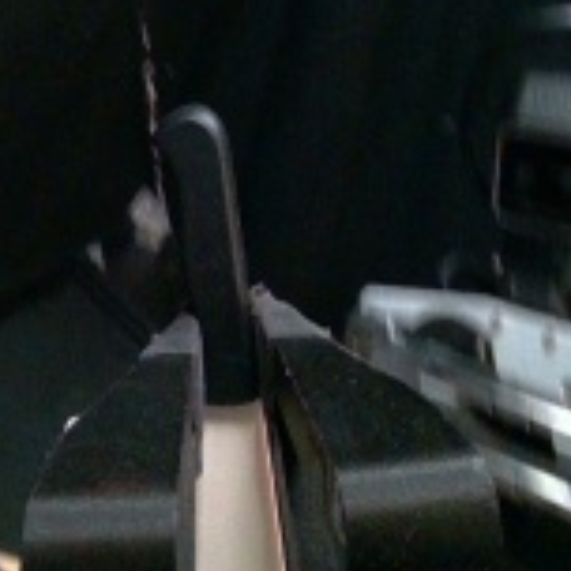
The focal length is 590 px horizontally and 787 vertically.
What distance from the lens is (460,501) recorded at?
3.03 inches

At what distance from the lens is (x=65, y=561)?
2.72 inches

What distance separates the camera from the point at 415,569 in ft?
0.250

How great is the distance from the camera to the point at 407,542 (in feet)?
0.248

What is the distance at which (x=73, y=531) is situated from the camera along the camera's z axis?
0.229ft

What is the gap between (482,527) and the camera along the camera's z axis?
77 mm

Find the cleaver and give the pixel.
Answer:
[200,219]
